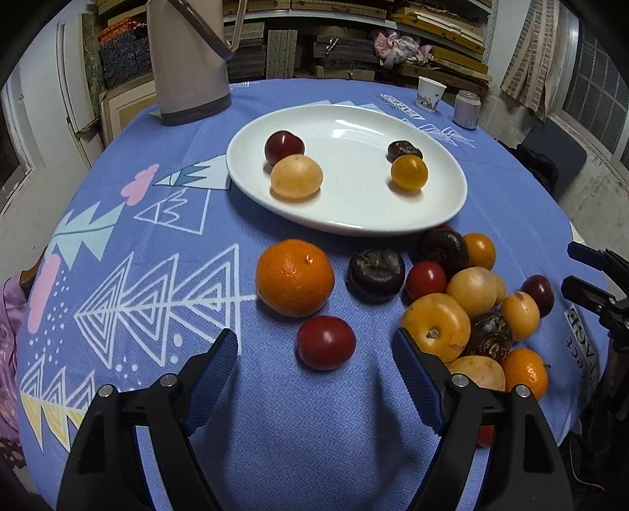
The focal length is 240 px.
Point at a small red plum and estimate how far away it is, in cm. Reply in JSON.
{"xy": [326, 342], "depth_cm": 12.1}
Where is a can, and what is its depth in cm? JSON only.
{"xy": [467, 110], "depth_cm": 39.1}
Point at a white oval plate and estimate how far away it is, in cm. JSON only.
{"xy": [346, 230], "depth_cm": 15.9}
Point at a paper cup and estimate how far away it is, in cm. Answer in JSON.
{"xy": [431, 94], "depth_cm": 42.0}
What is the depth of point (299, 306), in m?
0.132
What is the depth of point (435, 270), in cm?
14.9
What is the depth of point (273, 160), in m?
0.214
